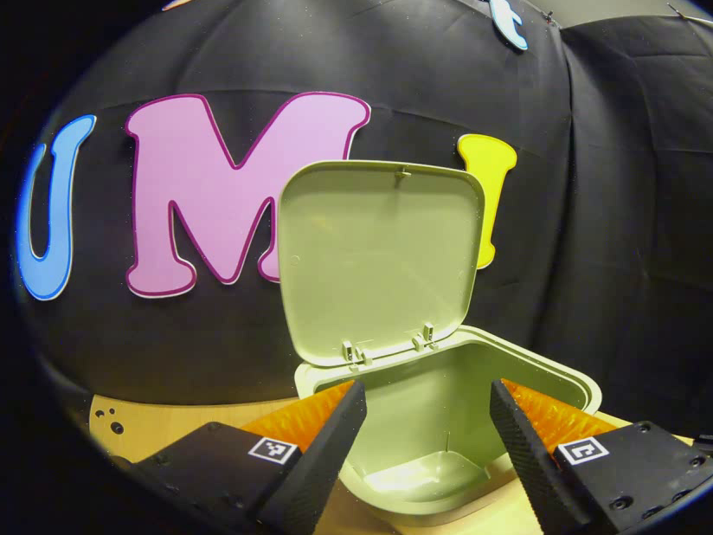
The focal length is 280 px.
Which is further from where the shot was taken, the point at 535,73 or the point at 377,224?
the point at 535,73

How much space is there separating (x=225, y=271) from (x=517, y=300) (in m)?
0.65

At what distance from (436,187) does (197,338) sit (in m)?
0.40

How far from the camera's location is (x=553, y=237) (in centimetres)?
58.6

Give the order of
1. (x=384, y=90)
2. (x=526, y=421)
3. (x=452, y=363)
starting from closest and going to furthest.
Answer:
(x=526, y=421) → (x=452, y=363) → (x=384, y=90)

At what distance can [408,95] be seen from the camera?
1.210 feet

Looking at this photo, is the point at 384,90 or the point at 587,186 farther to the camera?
the point at 587,186

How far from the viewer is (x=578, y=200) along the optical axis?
0.53m

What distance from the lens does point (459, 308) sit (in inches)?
10.87

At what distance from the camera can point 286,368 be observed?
449 mm

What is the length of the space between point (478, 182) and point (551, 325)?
2.156 feet

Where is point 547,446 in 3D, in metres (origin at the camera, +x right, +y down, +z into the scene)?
(0.061, 0.074, 0.060)

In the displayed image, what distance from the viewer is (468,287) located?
0.897 feet

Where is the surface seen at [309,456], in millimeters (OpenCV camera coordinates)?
(-22, 75, 76)

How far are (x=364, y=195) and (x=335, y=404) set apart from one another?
0.545 feet

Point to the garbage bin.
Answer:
(456, 428)

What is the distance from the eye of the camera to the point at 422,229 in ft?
0.78

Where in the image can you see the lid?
(380, 260)

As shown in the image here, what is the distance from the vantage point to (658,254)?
0.35 meters
